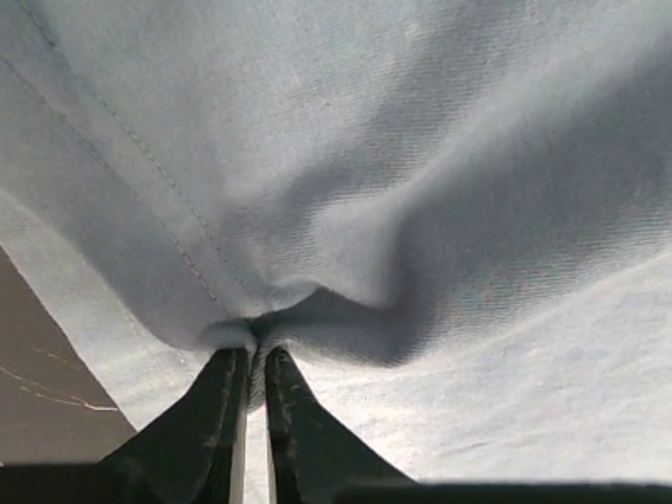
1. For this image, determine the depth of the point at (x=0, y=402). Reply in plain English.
In this image, the depth of the point at (x=0, y=402) is roughly 172 millimetres.
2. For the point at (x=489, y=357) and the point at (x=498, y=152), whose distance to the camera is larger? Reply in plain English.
Of the point at (x=489, y=357) and the point at (x=498, y=152), the more remote from the camera is the point at (x=489, y=357).
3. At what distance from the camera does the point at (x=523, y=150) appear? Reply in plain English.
The z-distance from the camera to the point at (x=523, y=150) is 130 millimetres.
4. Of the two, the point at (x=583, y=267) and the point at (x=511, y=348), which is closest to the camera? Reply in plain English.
Of the point at (x=583, y=267) and the point at (x=511, y=348), the camera is closer to the point at (x=583, y=267).
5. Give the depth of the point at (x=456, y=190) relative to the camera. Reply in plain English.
Relative to the camera, the point at (x=456, y=190) sits at a depth of 134 millimetres.
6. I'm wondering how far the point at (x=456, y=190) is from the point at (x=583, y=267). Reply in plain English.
The real-world distance between the point at (x=583, y=267) and the point at (x=456, y=190) is approximately 35 millimetres.
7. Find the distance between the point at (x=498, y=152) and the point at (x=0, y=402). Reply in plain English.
The straight-line distance between the point at (x=498, y=152) and the point at (x=0, y=402) is 145 millimetres.
